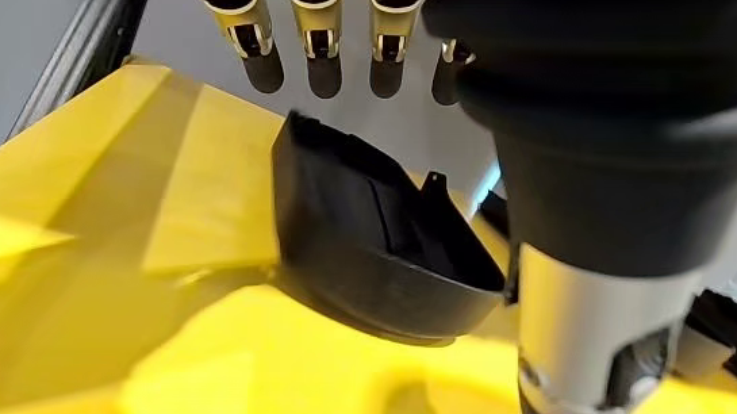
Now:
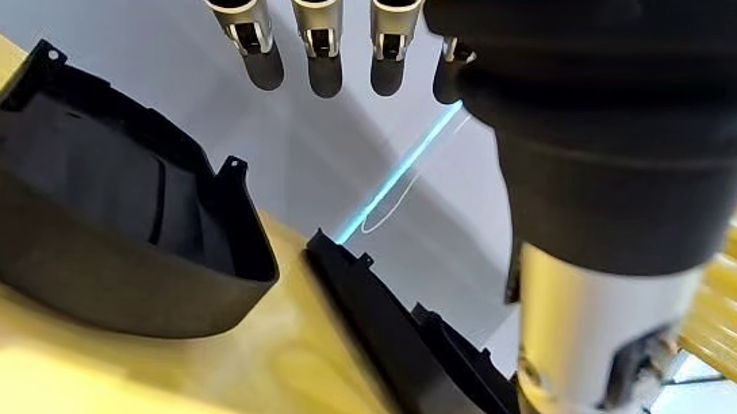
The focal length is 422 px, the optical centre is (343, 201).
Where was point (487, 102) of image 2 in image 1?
on the gripper
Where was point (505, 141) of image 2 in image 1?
on the gripper
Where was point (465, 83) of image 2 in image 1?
on the gripper
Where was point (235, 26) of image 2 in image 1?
on the gripper
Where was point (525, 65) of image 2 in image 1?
on the gripper
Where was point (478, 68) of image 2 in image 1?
on the gripper
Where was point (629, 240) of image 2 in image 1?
on the gripper
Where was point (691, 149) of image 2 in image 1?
on the gripper
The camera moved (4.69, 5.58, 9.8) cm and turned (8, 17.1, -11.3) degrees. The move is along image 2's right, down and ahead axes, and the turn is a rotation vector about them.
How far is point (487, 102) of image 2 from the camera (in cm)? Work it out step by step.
Match in image 1: it moves with the camera, so can't triangulate
Depth ≈ 6.3 cm
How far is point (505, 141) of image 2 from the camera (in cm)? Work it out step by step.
Match in image 1: it moves with the camera, so can't triangulate
Depth ≈ 6.5 cm
